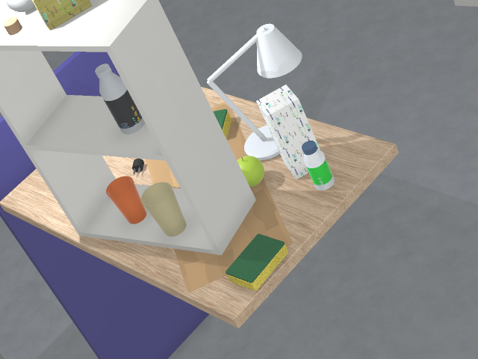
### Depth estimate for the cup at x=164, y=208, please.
approximately 2.38 metres

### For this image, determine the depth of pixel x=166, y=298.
approximately 3.29 metres

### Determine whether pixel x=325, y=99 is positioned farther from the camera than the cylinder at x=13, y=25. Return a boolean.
true

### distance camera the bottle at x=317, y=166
approximately 2.36 metres

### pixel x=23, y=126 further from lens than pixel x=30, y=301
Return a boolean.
false

